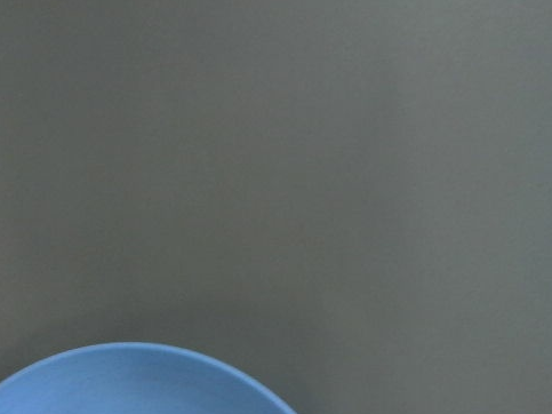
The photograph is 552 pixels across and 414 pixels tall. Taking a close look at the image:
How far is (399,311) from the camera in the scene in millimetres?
264

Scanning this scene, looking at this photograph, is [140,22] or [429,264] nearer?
[429,264]

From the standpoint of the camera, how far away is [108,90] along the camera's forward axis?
293 mm

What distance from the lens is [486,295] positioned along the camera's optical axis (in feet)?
0.857

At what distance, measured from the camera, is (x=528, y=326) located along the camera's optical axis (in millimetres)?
258

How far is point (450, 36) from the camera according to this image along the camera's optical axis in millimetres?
280

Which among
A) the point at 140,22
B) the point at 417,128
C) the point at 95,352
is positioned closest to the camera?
the point at 95,352

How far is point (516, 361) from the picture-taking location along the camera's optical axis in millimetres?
256

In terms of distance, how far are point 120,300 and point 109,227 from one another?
0.040 metres

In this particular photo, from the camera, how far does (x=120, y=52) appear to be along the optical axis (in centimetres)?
29.5

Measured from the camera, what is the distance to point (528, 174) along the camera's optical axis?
267mm

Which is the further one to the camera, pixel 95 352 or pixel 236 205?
pixel 236 205

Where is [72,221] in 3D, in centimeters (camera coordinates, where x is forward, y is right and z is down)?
(28.4, -11.0, 0.8)

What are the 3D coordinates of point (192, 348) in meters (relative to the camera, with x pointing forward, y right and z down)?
(0.270, -0.043, 0.073)

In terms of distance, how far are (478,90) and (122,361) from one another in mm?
224

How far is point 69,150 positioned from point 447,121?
0.664 feet

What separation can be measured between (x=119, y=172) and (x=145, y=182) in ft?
0.052

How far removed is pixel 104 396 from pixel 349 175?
0.168m

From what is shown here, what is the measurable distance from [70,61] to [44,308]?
0.137m

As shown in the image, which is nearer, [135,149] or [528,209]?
[528,209]

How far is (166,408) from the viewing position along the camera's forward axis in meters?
0.264

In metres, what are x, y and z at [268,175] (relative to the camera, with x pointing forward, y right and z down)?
(0.279, -0.004, -0.016)

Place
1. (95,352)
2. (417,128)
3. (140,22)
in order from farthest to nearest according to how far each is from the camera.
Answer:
1. (140,22)
2. (417,128)
3. (95,352)
